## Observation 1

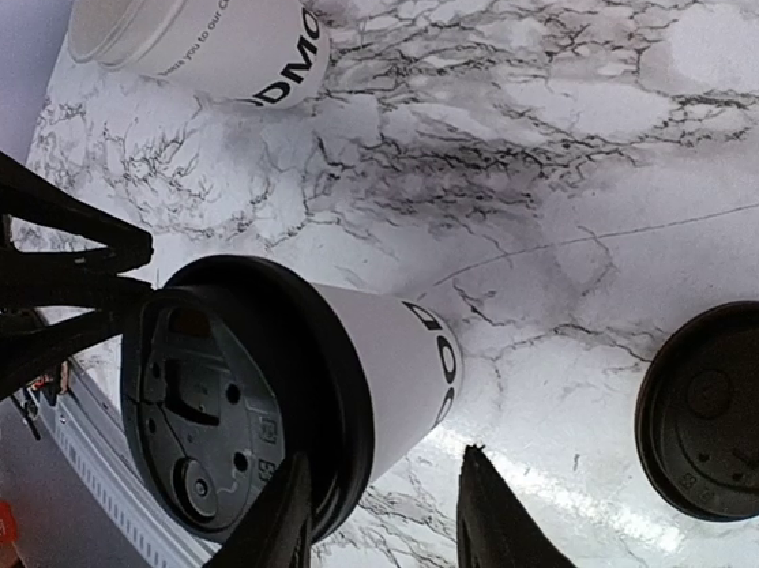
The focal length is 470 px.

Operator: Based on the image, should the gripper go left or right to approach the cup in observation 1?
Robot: Left
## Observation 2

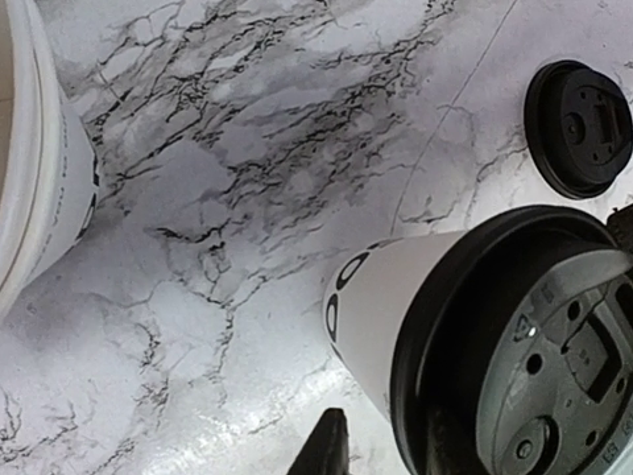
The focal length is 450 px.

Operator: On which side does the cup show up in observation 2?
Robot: Right
